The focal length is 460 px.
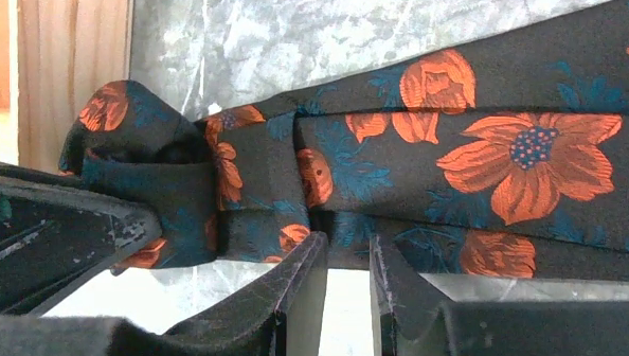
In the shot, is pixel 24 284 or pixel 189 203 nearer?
pixel 24 284

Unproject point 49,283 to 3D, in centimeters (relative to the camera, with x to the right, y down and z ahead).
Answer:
(-9.0, 3.6, 16.6)

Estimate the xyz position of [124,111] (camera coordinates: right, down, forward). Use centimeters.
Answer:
(-7.0, -2.5, 18.0)

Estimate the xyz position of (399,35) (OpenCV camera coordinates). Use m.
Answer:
(0.028, -0.046, 0.147)

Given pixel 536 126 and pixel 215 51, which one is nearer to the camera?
pixel 536 126

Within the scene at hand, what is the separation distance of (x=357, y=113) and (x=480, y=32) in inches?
1.73

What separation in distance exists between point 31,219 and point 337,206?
9.8cm

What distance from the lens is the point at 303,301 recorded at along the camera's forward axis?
102 millimetres

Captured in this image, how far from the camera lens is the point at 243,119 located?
7.09 inches

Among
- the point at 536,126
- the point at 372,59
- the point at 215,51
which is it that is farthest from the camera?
the point at 215,51

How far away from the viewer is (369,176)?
0.467ft

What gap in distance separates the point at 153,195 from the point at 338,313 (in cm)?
8.2

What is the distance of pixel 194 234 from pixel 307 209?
2.23 inches

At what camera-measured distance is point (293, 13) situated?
173 mm

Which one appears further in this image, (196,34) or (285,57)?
(196,34)

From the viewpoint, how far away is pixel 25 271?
0.160 meters

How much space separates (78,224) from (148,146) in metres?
0.036

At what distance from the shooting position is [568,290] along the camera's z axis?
0.122 meters

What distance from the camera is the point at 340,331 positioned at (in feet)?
0.574

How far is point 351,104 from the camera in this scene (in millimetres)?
148

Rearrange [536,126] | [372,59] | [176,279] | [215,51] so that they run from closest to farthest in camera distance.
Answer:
[536,126]
[372,59]
[215,51]
[176,279]

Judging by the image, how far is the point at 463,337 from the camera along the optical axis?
3.1 cm

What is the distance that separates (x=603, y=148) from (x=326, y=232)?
0.297ft
